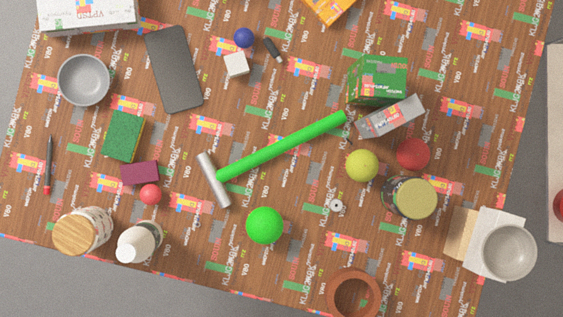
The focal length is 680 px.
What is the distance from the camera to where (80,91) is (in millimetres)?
1275

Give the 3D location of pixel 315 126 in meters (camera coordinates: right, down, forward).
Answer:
(0.064, -0.061, 1.279)

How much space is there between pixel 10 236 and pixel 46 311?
0.792 metres

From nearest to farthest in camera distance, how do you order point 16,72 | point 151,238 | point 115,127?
1. point 151,238
2. point 115,127
3. point 16,72

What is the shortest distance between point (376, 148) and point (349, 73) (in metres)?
0.156

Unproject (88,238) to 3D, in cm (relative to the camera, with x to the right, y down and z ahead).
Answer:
(-32.4, 13.4, 113.2)

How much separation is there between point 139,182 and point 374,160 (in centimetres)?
44.1

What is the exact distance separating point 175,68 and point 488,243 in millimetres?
648

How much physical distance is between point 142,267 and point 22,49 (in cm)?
99.9

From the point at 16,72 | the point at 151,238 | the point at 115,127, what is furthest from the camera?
the point at 16,72

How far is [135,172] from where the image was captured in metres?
1.265

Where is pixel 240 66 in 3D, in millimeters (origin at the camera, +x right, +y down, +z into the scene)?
(-75, -170, 1257)

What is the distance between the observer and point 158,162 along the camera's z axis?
1288mm

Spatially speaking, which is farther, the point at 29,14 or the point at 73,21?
the point at 29,14

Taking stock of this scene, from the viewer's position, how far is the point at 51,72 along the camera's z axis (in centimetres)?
127.7

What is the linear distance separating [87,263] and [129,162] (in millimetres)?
842

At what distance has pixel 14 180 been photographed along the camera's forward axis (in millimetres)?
1274

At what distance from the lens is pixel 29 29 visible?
6.490ft

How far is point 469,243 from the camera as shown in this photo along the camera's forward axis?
1.231 meters

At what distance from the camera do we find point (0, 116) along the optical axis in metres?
1.975

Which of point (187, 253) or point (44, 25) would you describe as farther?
point (187, 253)

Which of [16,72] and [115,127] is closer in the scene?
[115,127]

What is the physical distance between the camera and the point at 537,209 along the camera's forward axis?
206.0 cm
